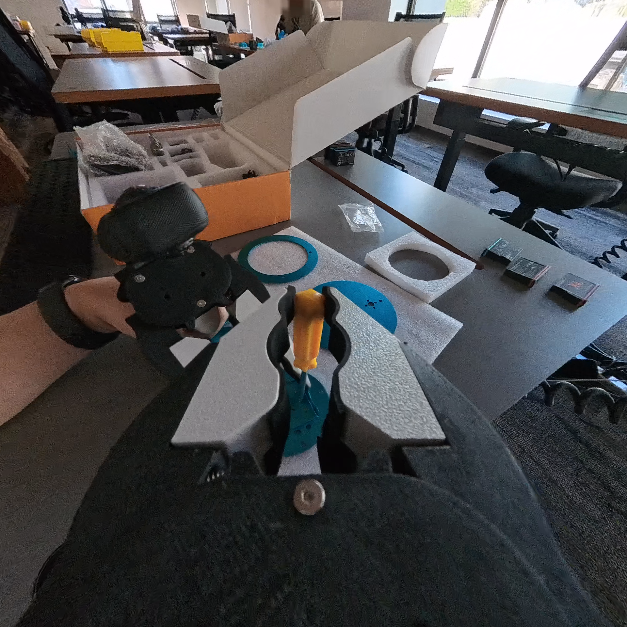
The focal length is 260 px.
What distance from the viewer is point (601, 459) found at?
0.87m

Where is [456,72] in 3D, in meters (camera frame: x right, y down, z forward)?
(1.663, -2.803, 3.062)

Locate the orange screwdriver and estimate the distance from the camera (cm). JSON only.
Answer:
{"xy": [307, 334], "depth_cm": 14.5}

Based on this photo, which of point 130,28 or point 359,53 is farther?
point 130,28

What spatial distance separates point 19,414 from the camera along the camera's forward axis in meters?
0.24

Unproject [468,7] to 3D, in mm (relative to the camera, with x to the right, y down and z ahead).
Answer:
(1615, -3201, 2748)

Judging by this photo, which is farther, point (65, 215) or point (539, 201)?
point (539, 201)

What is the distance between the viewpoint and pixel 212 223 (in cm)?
41.0

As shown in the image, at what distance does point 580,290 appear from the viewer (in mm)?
356

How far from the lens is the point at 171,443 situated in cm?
6.3

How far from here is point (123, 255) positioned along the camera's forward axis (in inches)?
5.16

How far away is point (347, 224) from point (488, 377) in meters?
0.33

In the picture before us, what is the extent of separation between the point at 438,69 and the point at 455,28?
2212 millimetres

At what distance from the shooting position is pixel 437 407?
71mm

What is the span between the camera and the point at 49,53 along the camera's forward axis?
156.16 inches

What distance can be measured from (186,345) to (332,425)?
0.14 meters

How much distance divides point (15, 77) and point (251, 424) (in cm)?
375.4

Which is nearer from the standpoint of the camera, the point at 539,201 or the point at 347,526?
the point at 347,526
